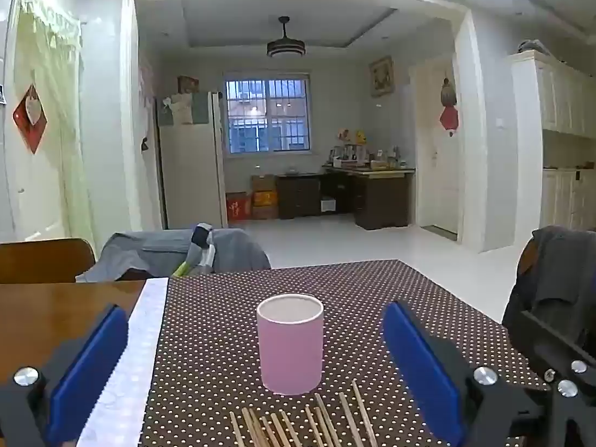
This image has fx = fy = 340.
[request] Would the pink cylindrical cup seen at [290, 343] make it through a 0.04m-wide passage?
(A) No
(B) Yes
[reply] (A) No
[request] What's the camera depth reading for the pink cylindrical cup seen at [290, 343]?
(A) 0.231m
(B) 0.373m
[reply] (B) 0.373m
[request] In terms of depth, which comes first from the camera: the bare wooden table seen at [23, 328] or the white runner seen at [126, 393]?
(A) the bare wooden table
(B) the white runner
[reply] (B) the white runner
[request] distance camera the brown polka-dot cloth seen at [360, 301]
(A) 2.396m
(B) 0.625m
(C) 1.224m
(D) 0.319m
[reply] (B) 0.625m
